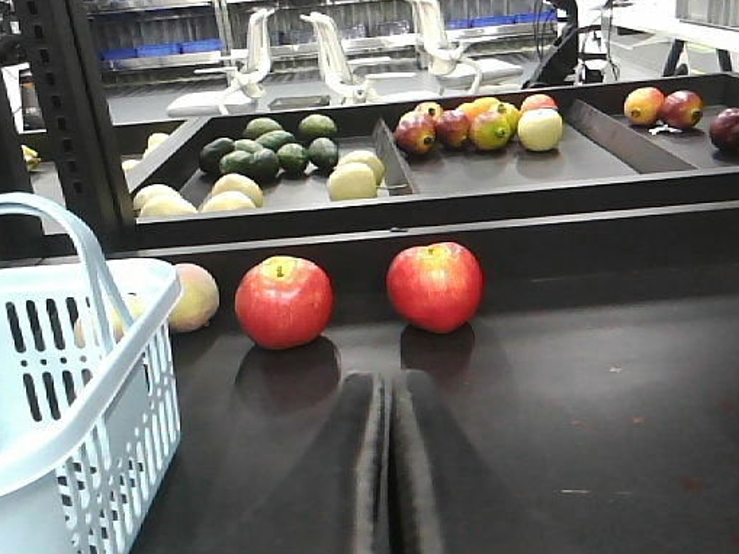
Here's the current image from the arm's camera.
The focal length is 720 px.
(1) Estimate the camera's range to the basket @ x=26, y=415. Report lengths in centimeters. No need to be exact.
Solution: It's about 62 centimeters away.
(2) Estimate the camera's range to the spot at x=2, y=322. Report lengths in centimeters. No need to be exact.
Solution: It's about 59 centimeters away.
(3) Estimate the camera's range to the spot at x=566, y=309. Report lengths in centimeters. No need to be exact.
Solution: It's about 76 centimeters away.
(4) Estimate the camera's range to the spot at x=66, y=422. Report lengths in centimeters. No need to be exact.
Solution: It's about 37 centimeters away.
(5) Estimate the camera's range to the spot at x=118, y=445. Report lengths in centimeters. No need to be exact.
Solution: It's about 45 centimeters away.
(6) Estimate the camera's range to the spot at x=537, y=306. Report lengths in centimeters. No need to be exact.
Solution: It's about 77 centimeters away.
